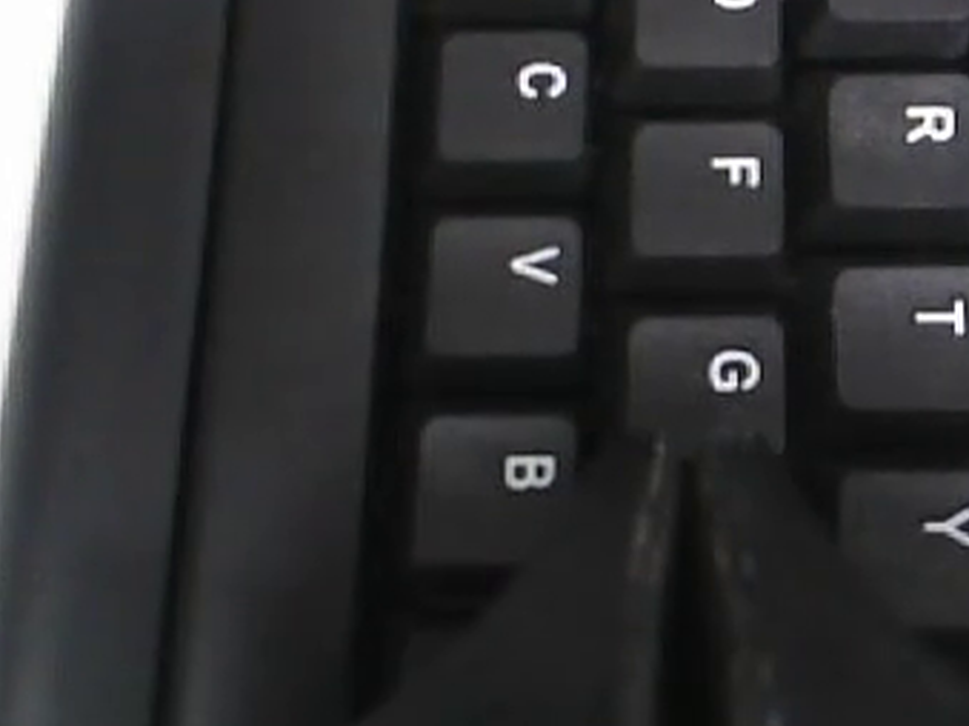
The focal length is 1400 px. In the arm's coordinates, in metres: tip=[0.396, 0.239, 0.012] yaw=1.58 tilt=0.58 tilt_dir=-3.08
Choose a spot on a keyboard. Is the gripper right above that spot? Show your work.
Keyboard: at (727, 15)
Where the gripper would land: (686, 606)
Gap right in the image ≈ 0.004 m
Gap up in the image ≈ 0.056 m
Image right, in the arm's axes = (cos(yaw), sin(yaw)) = (cos(1.58), sin(1.58)) = (-0.009, 1.000)
Image up, in the arm's axes = (-sin(yaw), cos(yaw)) = (-1.000, -0.009)
Move = gap right × image right + gap up × image up = 0.004 × (-0.009, 1.000) + 0.056 × (-1.000, -0.009) = (-0.056, 0.003) m
Target = tip + move = (0.396, 0.239) + (-0.056, 0.003) = (0.340, 0.242) m
Length of the move = √((-0.056)² + 0.003²) = 0.056 m
Lined up (within 0.02 m)? 0.056 ≥ 0.02, so no
